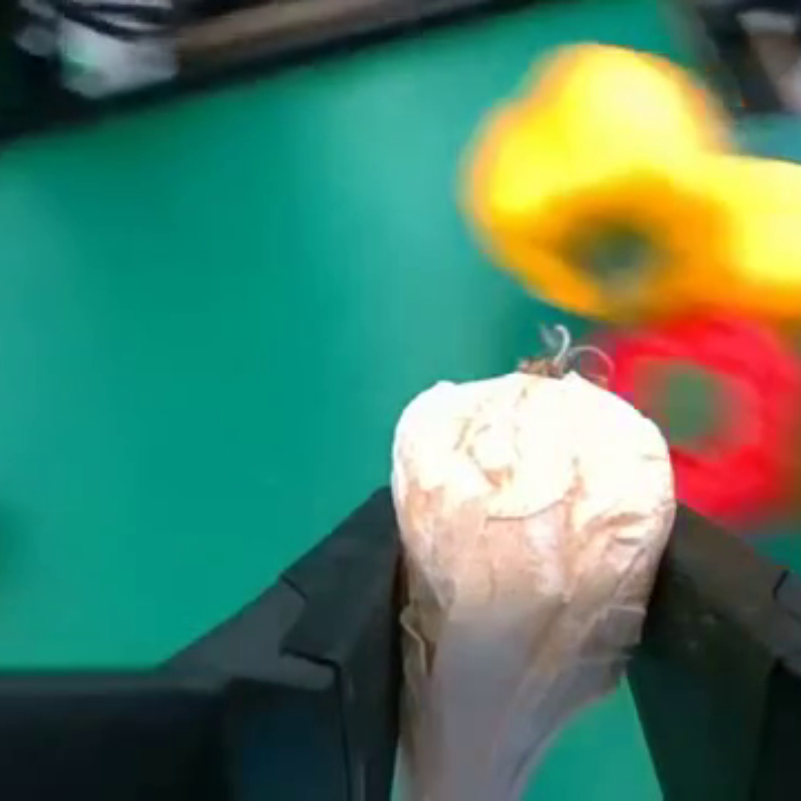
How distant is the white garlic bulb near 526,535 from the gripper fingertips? roughly 0.029 m
